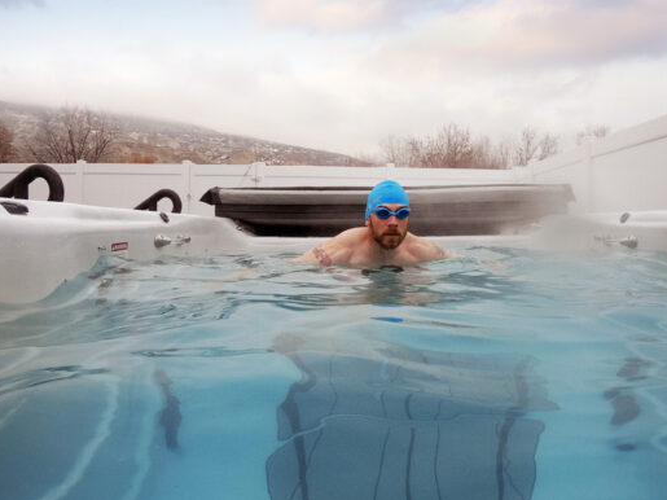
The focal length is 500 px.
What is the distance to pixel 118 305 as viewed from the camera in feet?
5.64

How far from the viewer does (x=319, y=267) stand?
2.63 metres

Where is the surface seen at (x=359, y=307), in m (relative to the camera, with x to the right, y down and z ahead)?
(0.08, 0.18, 1.57)

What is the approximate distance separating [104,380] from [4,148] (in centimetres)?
1422

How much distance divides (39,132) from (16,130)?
5.73 ft

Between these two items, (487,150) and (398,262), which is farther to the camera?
(487,150)

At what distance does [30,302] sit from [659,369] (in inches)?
68.1

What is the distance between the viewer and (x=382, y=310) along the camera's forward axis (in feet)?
4.92

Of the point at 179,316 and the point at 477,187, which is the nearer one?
the point at 179,316

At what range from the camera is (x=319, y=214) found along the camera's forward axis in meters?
4.46

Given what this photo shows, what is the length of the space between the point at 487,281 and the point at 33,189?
973 centimetres

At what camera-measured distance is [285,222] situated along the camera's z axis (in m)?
4.54

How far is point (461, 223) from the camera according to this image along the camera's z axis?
4.39 metres

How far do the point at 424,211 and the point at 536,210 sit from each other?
0.98 metres

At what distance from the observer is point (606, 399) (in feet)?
2.81

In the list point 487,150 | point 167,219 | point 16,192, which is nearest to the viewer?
point 16,192

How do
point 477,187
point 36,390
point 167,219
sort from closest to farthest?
point 36,390
point 167,219
point 477,187

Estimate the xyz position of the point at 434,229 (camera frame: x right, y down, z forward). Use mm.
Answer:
(925, -183, 4470)

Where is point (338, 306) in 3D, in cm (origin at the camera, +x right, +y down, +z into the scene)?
(2, 18, 162)

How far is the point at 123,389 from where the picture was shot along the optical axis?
0.94 m

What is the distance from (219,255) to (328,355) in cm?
250

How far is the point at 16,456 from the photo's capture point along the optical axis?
748 mm
